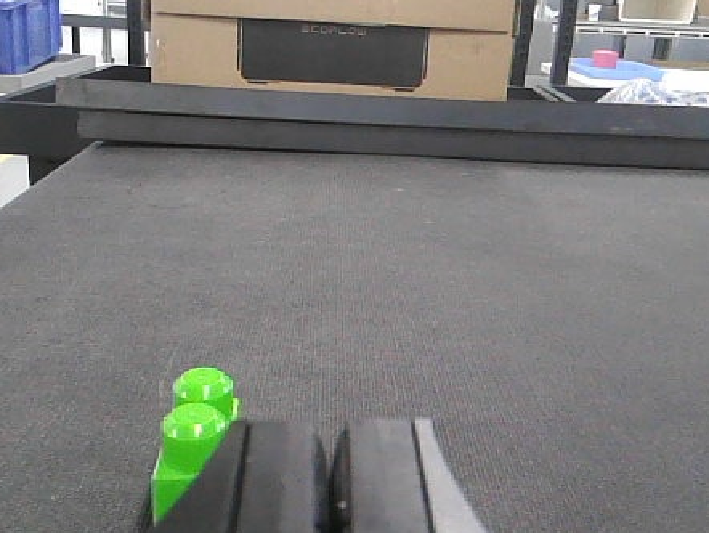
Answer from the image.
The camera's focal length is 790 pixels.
Compare the spot at pixel (284, 349) with the spot at pixel (191, 188): which one is closer to the camera?
(A) the spot at pixel (284, 349)
(B) the spot at pixel (191, 188)
A
Can you measure the spot at pixel (281, 459) to the spot at pixel (321, 66)?
(A) 923 mm
(B) 546 mm
A
How far is the spot at pixel (191, 188) from the spot at pixel (284, 349)?
(A) 220 mm
(B) 383 mm
(C) 665 mm
(D) 127 mm
B
Which has the larger distance to the camera, the spot at pixel (321, 66) or the spot at pixel (281, 459)?
(A) the spot at pixel (281, 459)
(B) the spot at pixel (321, 66)
B
Which is farther from the spot the photo was taken from, the spot at pixel (185, 382) or the spot at pixel (449, 350)?
(A) the spot at pixel (185, 382)
(B) the spot at pixel (449, 350)
B
I'd like the distance from the camera to the spot at pixel (109, 467).
(A) 375 mm
(B) 222 mm
A
In three-dimensional space, how far apart are the spot at pixel (449, 350) and the spot at pixel (109, 467)?
(A) 325 mm
(B) 161 mm
(C) 462 mm
(D) 229 mm
D
